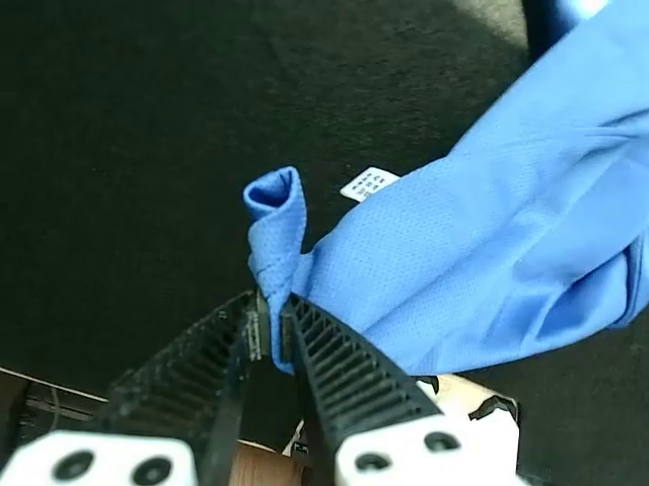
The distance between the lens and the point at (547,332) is 8.5 in.
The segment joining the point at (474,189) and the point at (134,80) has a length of 6.2 in.
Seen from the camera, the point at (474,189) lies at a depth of 7.1 in.
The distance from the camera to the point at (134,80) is 8.4 in.
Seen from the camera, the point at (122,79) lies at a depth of 8.4 in.
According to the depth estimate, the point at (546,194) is 7.7 in from the camera.
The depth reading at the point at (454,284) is 7.5 in.
